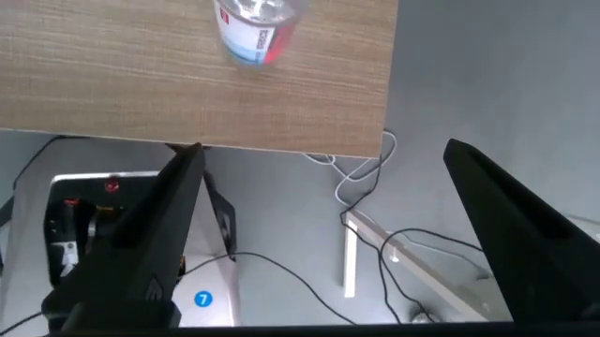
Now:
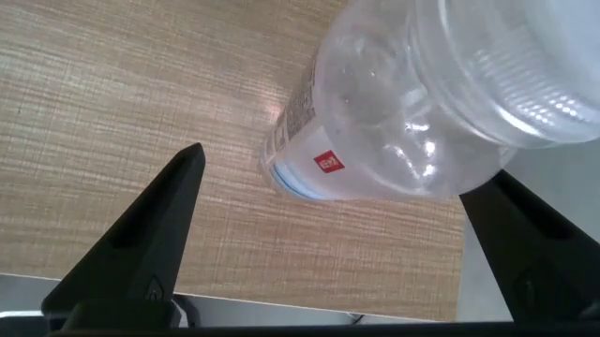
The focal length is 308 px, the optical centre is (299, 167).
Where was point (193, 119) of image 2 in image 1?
[168, 18]
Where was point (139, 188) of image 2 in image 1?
[139, 73]
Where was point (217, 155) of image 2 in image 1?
[191, 45]
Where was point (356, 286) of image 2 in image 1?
[303, 134]
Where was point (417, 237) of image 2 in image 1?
[349, 98]
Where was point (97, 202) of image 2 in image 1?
[113, 84]
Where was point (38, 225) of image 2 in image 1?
[79, 102]
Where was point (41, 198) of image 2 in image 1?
[76, 84]
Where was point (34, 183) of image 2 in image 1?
[68, 74]
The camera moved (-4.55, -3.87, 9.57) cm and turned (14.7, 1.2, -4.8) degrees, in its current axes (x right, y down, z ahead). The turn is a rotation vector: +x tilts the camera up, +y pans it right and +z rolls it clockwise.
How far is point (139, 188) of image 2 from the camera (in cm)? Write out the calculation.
Same point in image 1: (139, 73)
Lens distortion: small
Corrected for the turn = (139, 73) rotated by (-14.7, -1.2, 4.8) degrees = (144, 142)
Parallax in y = 142 - 188 = -46 px
Pixels from centre = 142 - 167 = -25 px
Depth = (focal length * move down - pixels from centre * move ahead) / parallax = (308 * (-3.87) - (-25) * 9.57) / (-46) = (-1191.96 - (-239.25)) / (-46) = -952.71 / (-46) = 20.7 cm
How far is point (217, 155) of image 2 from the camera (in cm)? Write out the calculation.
Same point in image 1: (191, 45)
Lens distortion: small
Corrected for the turn = (191, 45) rotated by (-14.7, -1.2, 4.8) degrees = (198, 121)
Parallax in y = 121 - 155 = -34 px
Pixels from centre = 121 - 167 = -46 px
Depth = (focal length * move down - pixels from centre * move ahead) / parallax = (308 * (-3.87) - (-46) * 9.57) / (-34) = (-1191.96 - (-440.22)) / (-34) = -751.74 / (-34) = 22.1 cm
